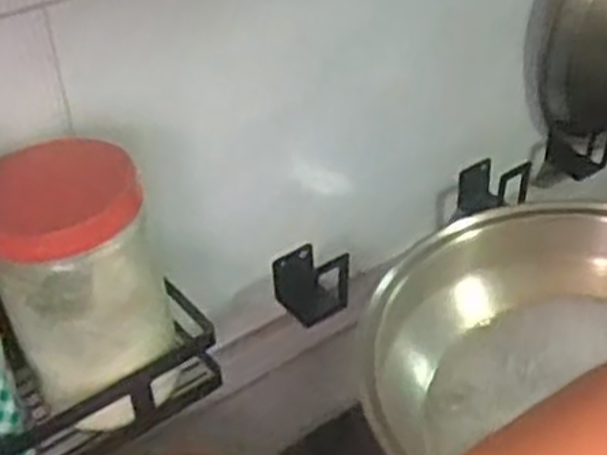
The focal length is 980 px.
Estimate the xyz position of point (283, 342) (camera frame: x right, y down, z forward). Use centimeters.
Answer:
(-1.7, 9.7, 83.0)

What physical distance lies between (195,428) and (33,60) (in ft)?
1.020

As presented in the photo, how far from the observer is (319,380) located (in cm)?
85.0

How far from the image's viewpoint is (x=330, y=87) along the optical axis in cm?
89.6

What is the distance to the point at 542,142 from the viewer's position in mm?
973

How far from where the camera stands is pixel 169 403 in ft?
2.194

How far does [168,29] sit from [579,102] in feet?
1.632

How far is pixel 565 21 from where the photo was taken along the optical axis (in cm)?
90.3

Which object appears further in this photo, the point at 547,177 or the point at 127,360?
the point at 547,177

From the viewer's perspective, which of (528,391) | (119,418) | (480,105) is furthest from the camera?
(480,105)

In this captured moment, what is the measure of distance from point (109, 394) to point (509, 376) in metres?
0.298

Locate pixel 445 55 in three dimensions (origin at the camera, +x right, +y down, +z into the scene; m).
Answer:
(0.132, -0.161, 0.898)

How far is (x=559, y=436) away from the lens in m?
0.379

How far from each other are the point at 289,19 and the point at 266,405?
317 millimetres

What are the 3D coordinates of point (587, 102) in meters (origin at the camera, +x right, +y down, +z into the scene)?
(0.302, -0.133, 1.015)

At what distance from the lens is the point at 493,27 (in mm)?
878

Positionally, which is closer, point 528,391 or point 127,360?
point 127,360

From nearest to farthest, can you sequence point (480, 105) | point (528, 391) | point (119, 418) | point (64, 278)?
point (64, 278), point (119, 418), point (528, 391), point (480, 105)

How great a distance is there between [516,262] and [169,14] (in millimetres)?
331

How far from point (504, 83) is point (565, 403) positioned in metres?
0.594

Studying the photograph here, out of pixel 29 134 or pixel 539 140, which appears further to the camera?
pixel 539 140

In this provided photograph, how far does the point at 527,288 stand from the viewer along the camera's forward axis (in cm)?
78.4

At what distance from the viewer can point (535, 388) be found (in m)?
0.738
